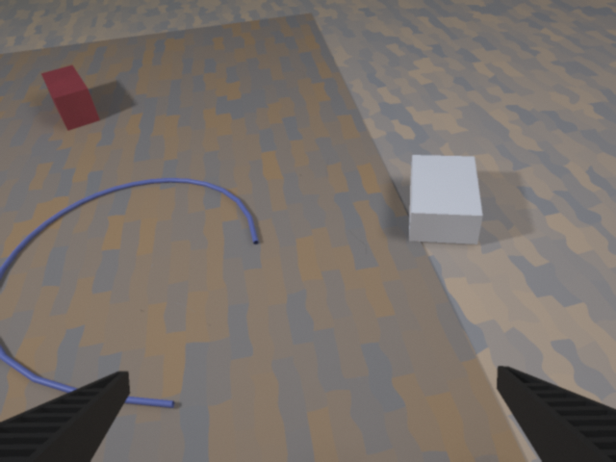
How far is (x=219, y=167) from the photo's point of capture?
1.194 feet

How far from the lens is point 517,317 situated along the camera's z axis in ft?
0.820

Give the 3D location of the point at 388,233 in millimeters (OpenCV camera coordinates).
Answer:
(46, 1, 300)

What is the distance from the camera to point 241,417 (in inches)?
8.68

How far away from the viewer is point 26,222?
334 millimetres

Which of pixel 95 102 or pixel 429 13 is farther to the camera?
pixel 429 13

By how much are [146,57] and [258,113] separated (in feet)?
0.590

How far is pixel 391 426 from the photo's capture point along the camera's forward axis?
212 millimetres

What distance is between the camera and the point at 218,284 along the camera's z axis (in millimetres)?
280

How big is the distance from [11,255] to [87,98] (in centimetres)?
16.2

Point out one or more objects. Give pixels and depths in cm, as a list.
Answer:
- block (445, 199): 28.5 cm

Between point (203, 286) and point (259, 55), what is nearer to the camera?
point (203, 286)

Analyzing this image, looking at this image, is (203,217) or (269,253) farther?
(203,217)

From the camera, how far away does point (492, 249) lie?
28.5 centimetres

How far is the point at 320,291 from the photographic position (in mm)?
271

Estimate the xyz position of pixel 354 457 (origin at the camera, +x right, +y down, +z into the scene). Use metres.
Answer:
(0.018, 0.089, 0.204)

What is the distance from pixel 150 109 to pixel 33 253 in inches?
6.92

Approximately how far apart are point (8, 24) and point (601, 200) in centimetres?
67.5
